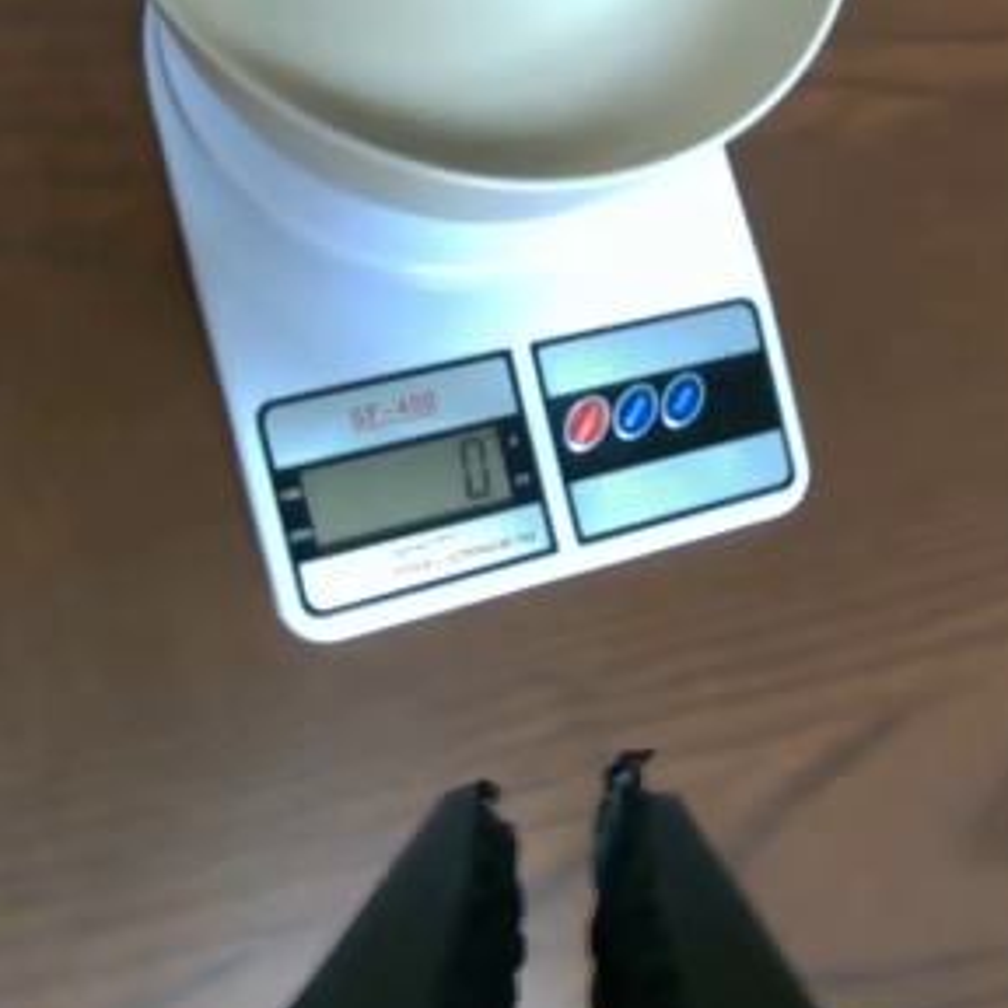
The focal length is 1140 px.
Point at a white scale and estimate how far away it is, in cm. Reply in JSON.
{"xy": [505, 383], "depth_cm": 30.2}
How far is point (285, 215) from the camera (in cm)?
28.0
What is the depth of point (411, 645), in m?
0.30
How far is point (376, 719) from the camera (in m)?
0.30
